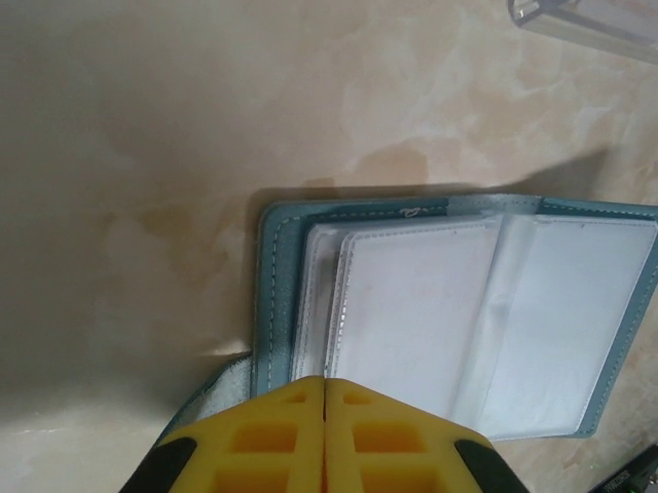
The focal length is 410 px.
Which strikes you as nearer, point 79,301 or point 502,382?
point 79,301

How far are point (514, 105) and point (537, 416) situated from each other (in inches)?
4.86

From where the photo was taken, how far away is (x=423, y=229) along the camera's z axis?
105 millimetres

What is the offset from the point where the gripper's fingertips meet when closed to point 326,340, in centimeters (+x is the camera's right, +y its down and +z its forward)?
(0.0, -1.1, 0.9)

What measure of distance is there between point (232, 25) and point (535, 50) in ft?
0.303

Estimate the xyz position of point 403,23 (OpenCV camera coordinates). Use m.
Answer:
(0.019, -0.053, 0.093)

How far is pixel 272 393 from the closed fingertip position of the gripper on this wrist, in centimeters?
1.7

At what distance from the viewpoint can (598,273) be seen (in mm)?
143

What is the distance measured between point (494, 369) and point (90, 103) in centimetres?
14.9

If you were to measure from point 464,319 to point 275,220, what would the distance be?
0.074m

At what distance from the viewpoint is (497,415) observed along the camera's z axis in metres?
0.159

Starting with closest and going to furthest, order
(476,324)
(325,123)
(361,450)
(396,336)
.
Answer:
(361,450)
(325,123)
(396,336)
(476,324)

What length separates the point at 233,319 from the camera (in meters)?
0.100

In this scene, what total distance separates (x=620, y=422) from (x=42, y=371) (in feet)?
1.312

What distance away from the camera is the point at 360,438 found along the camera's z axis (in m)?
0.071

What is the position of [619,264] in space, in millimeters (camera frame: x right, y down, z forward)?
(106, 5, 143)

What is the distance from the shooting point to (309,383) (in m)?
0.086

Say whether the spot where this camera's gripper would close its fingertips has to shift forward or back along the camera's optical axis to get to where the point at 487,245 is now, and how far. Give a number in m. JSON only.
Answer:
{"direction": "forward", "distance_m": 0.026}

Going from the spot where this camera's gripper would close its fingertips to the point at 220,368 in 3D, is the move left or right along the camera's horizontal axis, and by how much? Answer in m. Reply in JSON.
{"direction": "left", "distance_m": 0.027}

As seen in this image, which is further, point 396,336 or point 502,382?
point 502,382

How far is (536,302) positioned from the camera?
0.142 metres

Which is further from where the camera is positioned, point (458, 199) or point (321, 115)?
point (458, 199)

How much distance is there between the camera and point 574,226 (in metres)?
0.133

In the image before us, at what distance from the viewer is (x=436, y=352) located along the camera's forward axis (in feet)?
0.421

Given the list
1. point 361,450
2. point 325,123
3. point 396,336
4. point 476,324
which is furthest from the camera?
point 476,324

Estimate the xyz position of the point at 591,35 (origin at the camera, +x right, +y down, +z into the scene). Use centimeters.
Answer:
(8.7, -6.9, 12.9)

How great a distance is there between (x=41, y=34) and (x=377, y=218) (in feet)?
0.251
